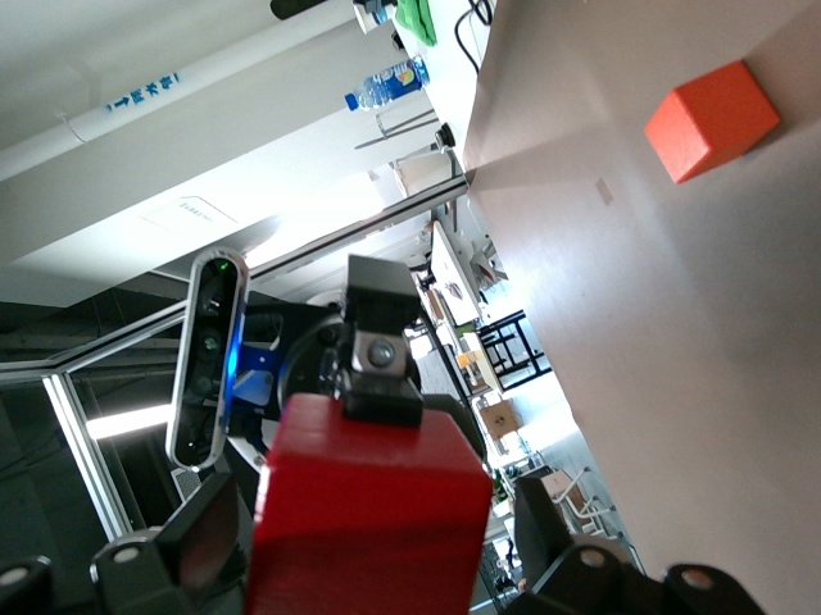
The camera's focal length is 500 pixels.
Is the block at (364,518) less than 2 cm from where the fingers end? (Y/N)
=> N
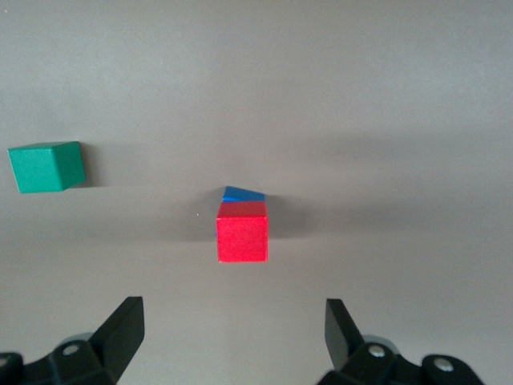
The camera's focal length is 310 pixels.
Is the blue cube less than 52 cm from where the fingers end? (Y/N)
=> Y
